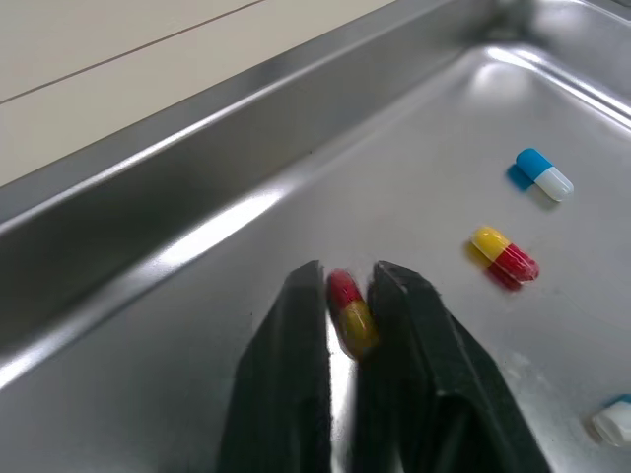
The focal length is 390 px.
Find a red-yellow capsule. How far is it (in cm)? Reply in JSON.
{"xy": [356, 324], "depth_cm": 9.2}
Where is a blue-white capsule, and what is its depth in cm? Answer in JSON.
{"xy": [535, 167], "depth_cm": 12.6}
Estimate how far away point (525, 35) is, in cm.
16.7
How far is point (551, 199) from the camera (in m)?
0.131
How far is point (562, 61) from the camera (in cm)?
16.3
